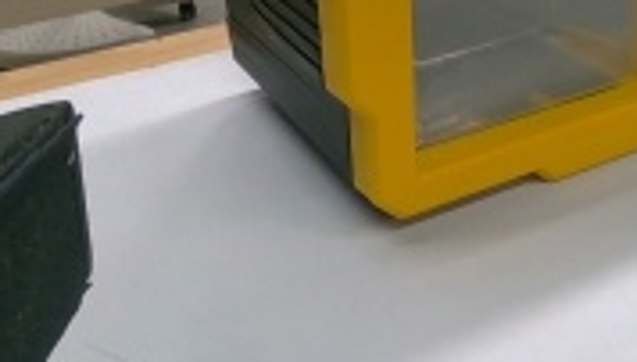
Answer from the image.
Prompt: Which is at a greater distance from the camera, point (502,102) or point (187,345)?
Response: Point (502,102)

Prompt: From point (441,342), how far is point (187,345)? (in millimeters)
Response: Roughly 76 mm

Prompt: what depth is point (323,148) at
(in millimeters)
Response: Roughly 303 mm

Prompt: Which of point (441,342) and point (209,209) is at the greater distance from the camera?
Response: Point (209,209)

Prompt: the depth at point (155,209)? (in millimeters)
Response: Roughly 308 mm

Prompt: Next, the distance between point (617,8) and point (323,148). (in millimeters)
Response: Roughly 129 mm

